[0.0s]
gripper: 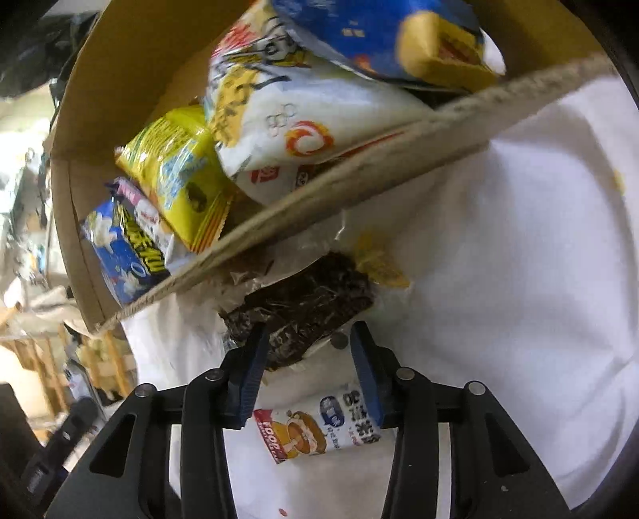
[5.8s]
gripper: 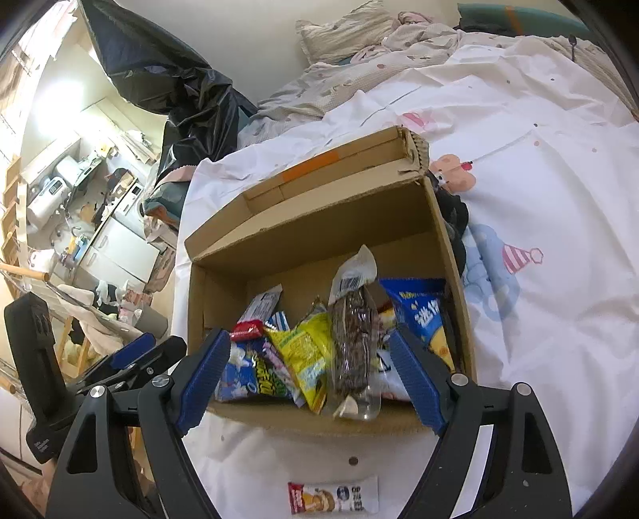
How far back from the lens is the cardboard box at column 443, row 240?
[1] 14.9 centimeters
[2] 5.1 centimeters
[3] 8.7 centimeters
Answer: 1
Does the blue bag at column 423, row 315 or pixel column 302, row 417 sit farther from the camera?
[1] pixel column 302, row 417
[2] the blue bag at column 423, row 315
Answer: 1
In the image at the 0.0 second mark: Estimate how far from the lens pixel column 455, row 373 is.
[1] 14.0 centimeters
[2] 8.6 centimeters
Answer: 2
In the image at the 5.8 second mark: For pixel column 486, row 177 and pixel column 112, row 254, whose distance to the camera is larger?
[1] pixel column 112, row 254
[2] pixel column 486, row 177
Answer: 1
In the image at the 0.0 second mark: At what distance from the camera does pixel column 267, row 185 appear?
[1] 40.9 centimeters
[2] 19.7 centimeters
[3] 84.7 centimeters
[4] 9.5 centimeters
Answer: 4
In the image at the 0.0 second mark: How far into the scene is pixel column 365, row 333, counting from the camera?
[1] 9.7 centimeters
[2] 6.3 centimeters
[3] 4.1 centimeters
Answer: 1
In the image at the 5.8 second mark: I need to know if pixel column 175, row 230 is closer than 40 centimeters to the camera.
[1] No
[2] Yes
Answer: 1
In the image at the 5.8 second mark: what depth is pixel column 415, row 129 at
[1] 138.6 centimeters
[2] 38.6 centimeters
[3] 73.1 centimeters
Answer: 2
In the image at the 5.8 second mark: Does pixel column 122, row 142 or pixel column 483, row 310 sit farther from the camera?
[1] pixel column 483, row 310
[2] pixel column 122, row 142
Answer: 2
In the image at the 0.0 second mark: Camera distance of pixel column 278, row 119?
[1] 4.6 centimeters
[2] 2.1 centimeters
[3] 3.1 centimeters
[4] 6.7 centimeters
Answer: 4
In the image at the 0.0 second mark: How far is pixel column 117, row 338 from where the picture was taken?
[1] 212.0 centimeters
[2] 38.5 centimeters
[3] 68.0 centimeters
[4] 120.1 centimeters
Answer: 4
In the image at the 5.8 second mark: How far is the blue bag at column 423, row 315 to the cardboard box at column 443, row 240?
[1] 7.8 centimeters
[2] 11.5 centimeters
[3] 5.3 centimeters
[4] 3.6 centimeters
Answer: 3
